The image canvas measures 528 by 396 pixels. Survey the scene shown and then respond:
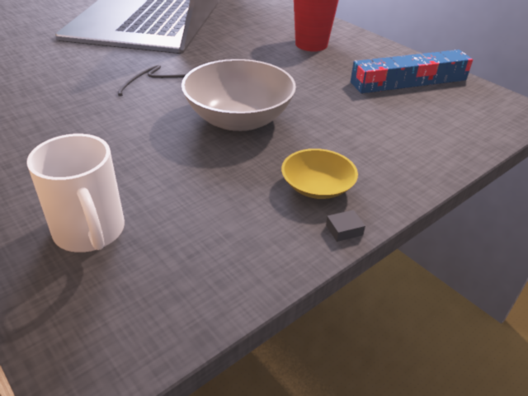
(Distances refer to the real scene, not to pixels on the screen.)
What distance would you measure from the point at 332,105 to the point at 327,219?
0.873 feet

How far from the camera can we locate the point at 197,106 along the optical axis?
623mm

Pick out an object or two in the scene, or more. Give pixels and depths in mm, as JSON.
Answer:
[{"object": "block", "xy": [345, 225], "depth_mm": 514}, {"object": "box", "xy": [410, 71], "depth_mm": 764}]

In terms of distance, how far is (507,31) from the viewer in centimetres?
101.7

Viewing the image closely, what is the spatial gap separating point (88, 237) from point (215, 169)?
181mm

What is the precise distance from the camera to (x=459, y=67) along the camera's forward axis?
2.585ft

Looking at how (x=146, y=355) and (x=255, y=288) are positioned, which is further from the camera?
(x=255, y=288)

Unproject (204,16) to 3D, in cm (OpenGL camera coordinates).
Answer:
(-11.3, 34.3, -92.9)

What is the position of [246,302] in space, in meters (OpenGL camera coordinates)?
(-0.016, -0.095, -0.451)

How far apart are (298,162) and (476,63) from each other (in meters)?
0.71

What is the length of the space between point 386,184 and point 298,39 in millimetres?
399

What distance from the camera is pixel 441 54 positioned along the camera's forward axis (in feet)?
2.61

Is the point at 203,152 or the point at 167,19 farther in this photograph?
the point at 167,19

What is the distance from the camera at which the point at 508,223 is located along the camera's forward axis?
1.20 m

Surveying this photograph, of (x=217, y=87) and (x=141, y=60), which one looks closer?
(x=217, y=87)

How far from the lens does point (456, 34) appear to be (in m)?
1.11

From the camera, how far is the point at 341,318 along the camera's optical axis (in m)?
1.33

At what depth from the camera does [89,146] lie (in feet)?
1.62
